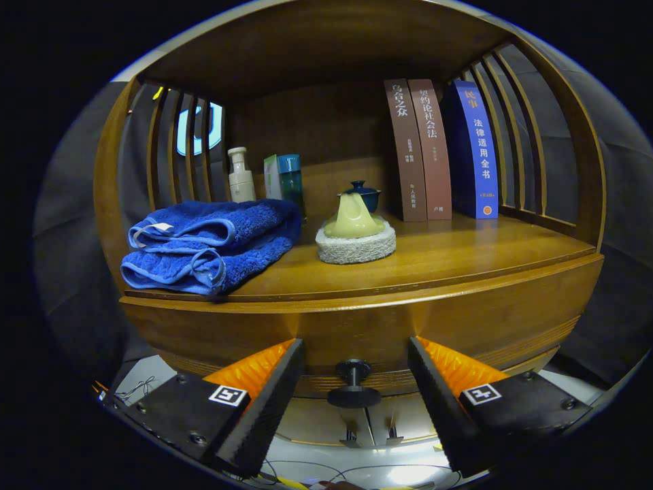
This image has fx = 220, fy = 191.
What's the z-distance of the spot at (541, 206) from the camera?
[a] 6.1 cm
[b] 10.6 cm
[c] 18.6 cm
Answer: [c] 18.6 cm
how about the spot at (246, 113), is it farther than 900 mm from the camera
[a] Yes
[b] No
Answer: [b] No
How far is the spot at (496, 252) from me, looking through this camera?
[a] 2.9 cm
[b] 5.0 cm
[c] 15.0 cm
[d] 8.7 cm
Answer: [c] 15.0 cm
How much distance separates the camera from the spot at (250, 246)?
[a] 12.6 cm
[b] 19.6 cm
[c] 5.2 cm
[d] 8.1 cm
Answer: [b] 19.6 cm
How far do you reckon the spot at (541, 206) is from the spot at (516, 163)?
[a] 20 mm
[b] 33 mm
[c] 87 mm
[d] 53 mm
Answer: [c] 87 mm
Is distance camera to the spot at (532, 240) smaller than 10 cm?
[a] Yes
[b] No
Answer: [b] No
